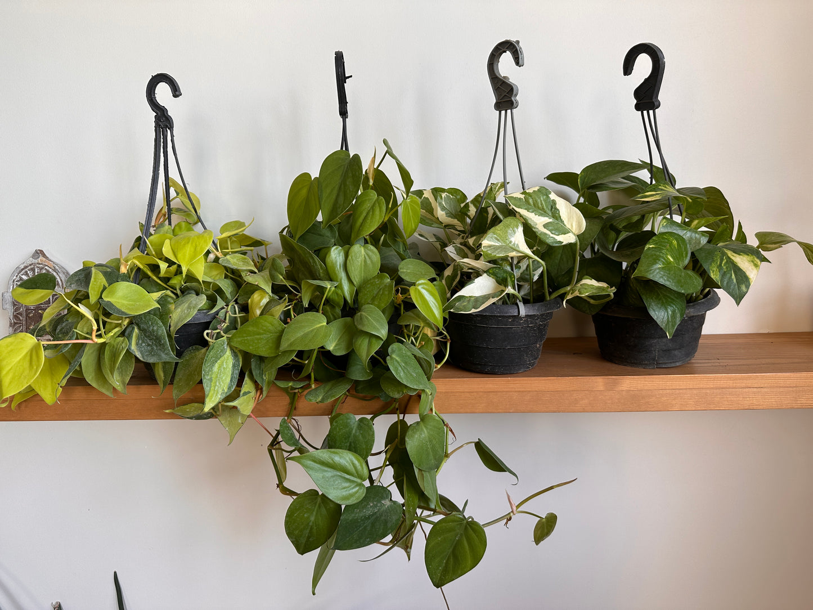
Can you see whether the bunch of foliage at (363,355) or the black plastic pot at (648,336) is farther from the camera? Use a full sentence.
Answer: Of the bunch of foliage at (363,355) and the black plastic pot at (648,336), the camera is farther from the black plastic pot.
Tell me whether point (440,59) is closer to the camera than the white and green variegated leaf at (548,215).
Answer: no
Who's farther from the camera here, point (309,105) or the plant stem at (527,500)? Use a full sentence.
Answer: Between the plant stem at (527,500) and point (309,105), the one that lies farther from the camera is point (309,105).
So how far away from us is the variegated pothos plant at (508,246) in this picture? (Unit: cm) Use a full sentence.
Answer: Relative to the camera, the variegated pothos plant at (508,246) sits at a depth of 74.5 cm.
